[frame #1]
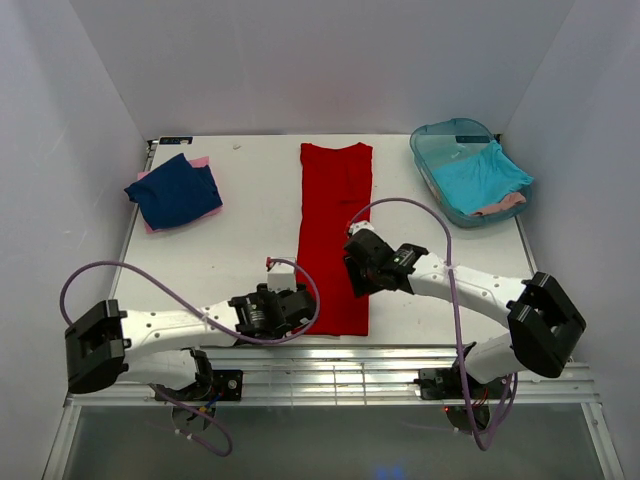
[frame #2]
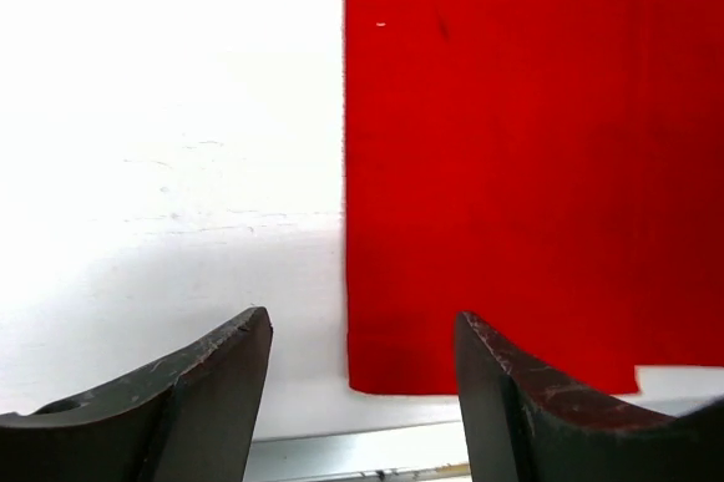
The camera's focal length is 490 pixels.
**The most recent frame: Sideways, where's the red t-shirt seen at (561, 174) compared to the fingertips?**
Best guess: 8.1 centimetres right.

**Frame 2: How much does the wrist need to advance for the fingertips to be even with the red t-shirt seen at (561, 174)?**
Roughly 7.6 centimetres.

